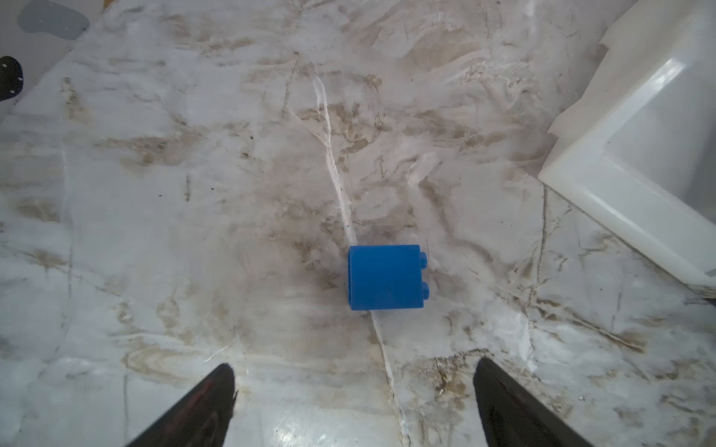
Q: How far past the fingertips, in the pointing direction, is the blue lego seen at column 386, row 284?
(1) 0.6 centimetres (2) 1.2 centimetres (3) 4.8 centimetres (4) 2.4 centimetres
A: 3
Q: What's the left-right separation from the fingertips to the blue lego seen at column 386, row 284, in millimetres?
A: 19 millimetres to the right
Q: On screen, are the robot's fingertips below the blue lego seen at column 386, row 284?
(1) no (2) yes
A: 2
